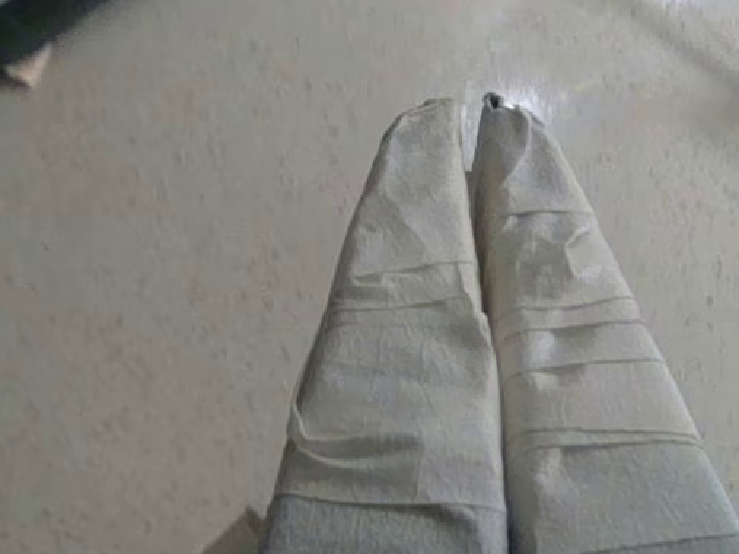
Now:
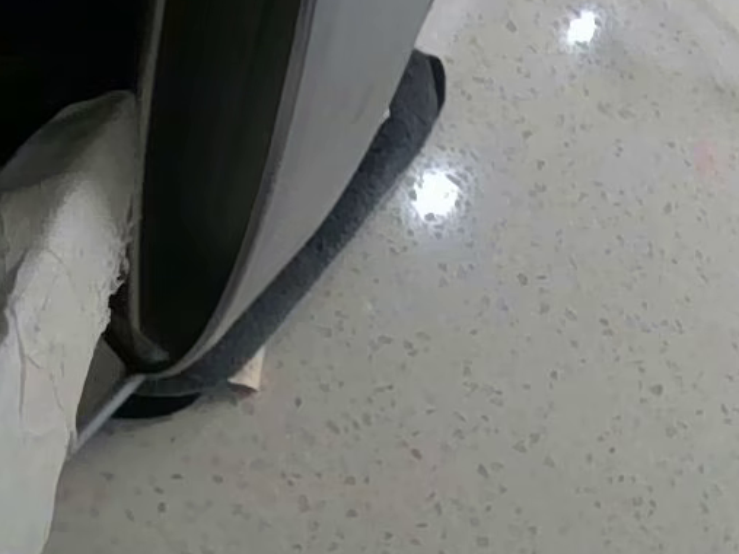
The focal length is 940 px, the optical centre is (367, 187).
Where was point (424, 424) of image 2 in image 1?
[144, 124]
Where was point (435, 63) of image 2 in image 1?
out of view
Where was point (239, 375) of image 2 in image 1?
[16, 71]
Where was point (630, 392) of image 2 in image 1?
[310, 129]
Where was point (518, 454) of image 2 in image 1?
[206, 151]
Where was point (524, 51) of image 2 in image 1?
out of view
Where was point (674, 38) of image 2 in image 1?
out of view
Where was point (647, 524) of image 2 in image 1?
[289, 208]
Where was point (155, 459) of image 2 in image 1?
out of view
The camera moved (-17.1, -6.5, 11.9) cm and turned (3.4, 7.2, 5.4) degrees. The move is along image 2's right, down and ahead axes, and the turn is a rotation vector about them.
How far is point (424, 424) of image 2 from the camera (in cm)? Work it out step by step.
Match in image 1: (144, 124)
Lens distortion: small
With the camera's turn undone = (144, 124) rotated by (-3.4, -7.2, -5.4) degrees = (13, 206)
Shift in x = 13 - 424 = -411 px
Pixels from centre = 13 - 367 = -354 px
Depth = (focal length * move right - pixels from centre * move ahead) / shift = (940 * (-17.1) - (-354) * 11.9) / (-411) = (-16074 - (-4212.6)) / (-411) = -11861.4 / (-411) = 28.9 cm
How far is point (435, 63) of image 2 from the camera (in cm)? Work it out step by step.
Match in image 1: out of view, so can't triangulate
Depth ≈ 35.7 cm
